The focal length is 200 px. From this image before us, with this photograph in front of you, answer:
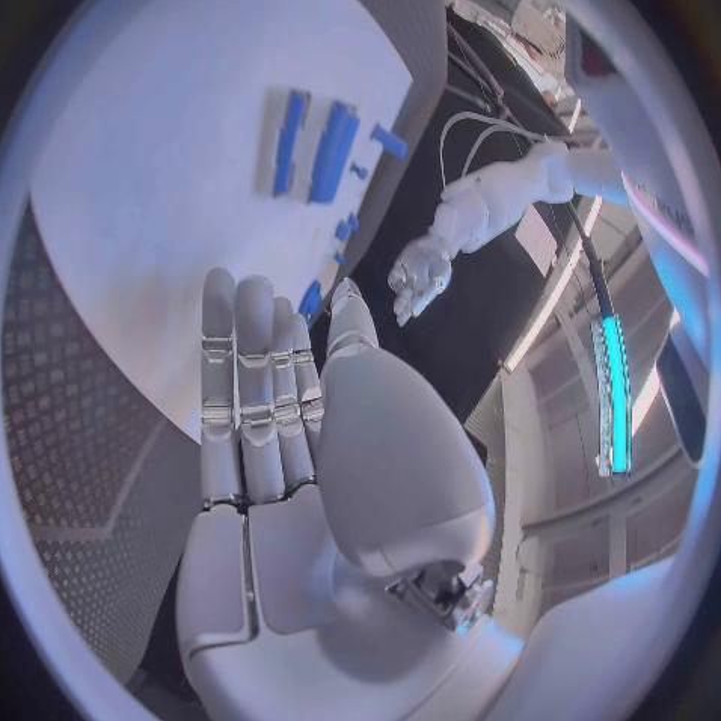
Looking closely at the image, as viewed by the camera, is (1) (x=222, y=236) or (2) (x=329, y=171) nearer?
(1) (x=222, y=236)

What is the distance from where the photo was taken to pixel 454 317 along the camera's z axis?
1047 mm

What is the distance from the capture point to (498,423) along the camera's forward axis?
1.746 metres

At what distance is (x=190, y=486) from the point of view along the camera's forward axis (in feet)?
0.593

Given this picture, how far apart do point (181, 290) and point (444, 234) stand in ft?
1.249

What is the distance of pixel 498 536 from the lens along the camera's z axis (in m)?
1.238

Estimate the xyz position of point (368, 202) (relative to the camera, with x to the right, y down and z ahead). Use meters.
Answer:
(0.020, -0.283, 0.405)

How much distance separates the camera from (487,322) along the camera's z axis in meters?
1.028

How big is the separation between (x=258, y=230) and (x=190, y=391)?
11.5 cm

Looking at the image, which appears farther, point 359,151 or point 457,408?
point 457,408

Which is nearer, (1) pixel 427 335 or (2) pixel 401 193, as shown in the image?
(2) pixel 401 193

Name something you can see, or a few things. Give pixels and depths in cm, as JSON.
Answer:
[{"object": "block", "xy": [331, 154], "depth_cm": 11.1}]

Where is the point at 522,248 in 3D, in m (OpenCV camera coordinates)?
(0.906, -0.497, 0.860)

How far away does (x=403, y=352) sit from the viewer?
1.149m

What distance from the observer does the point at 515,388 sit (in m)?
2.208

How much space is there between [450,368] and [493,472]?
40.10 inches

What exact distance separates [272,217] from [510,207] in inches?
17.05

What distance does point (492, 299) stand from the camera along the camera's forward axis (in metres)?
0.983
